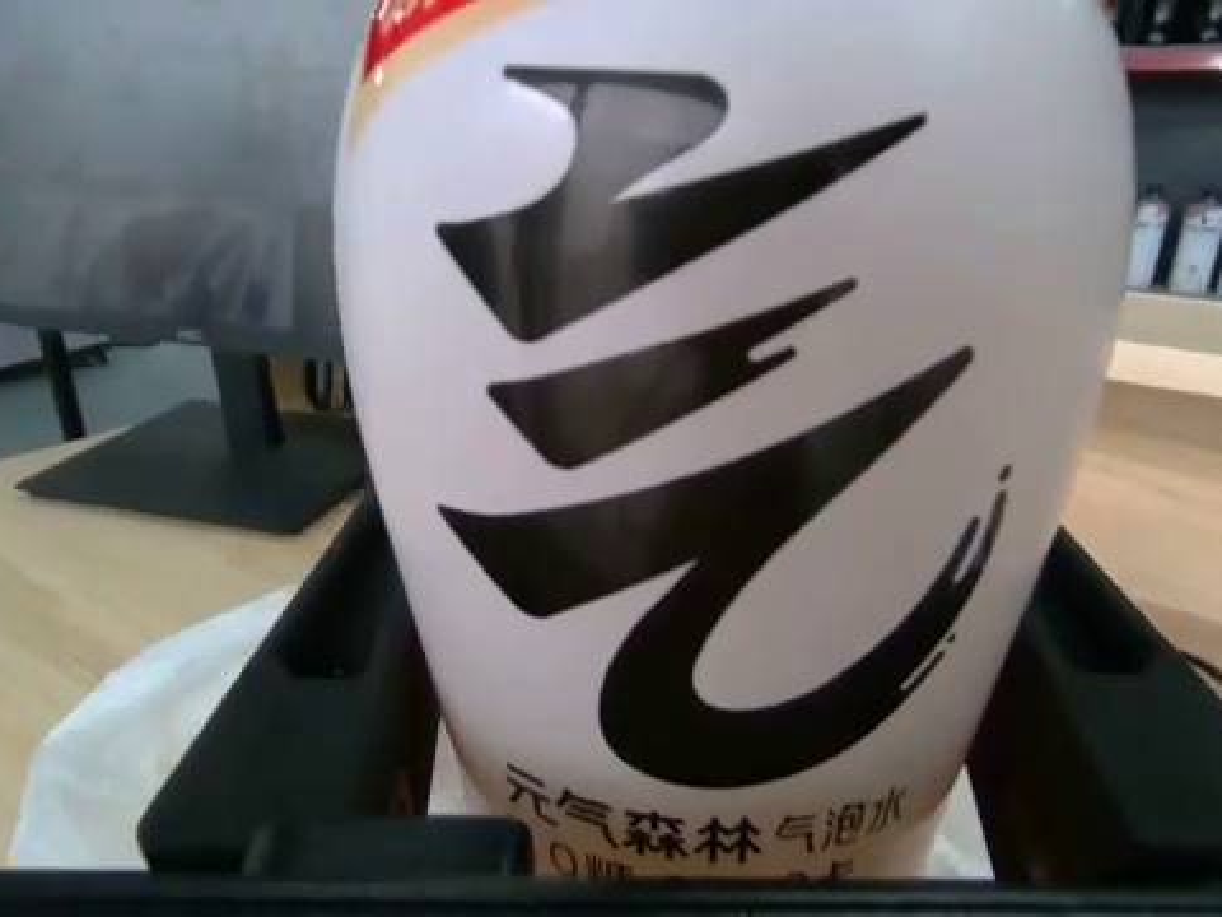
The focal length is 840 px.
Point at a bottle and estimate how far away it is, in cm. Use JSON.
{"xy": [731, 434], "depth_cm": 5.8}
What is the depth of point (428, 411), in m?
0.064
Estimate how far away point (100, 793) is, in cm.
25.1
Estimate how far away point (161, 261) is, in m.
0.561
